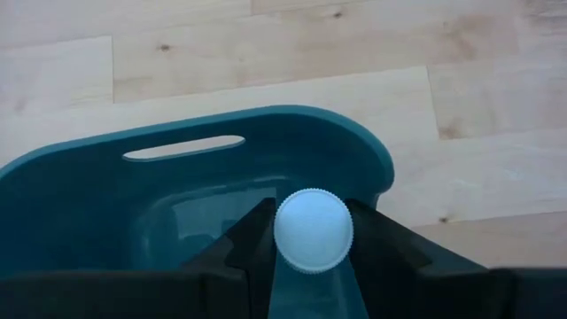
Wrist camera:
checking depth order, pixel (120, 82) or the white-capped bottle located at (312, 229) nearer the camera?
The white-capped bottle located at (312, 229).
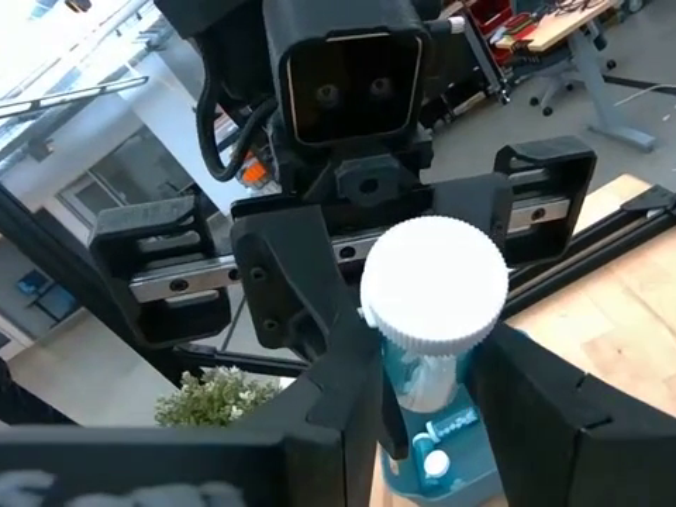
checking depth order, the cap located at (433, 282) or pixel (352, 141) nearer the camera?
The cap located at (433, 282).
